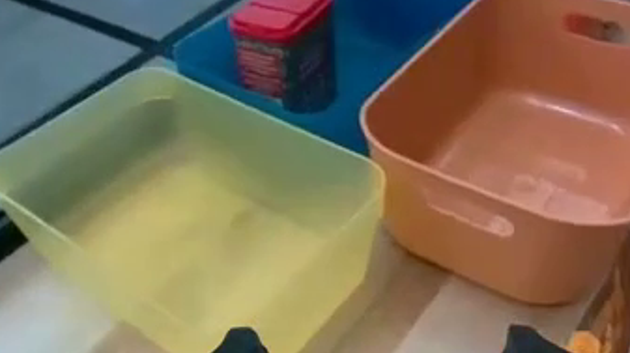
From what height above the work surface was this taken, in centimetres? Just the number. 26.9
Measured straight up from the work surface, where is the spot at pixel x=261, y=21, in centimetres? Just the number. 8.5
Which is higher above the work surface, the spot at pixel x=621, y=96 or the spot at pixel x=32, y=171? spot at pixel x=32, y=171
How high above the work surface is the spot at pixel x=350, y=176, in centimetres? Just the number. 5.6
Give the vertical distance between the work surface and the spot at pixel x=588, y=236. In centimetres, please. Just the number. 6.8
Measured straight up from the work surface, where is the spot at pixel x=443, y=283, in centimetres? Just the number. 0.0
